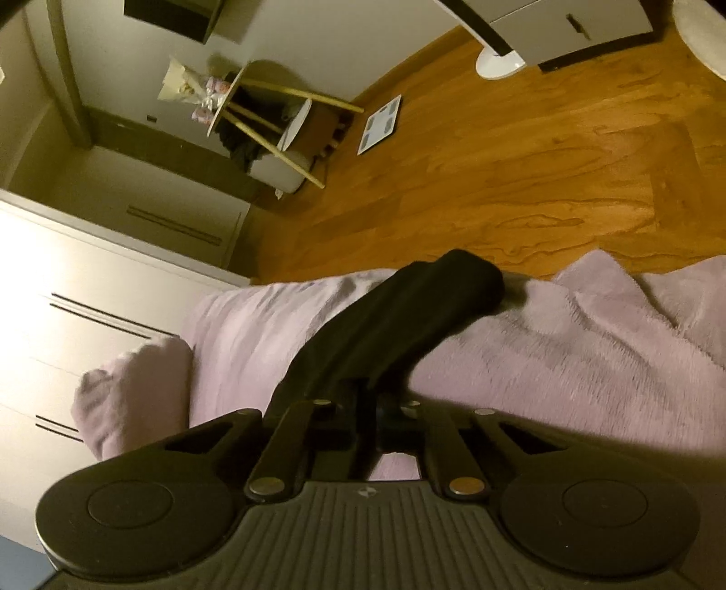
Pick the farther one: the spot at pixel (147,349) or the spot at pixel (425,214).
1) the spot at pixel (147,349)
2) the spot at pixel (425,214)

2)

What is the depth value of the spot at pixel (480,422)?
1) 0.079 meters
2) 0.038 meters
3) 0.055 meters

1)

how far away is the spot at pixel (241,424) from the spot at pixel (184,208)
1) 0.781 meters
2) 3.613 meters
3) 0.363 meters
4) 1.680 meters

2)

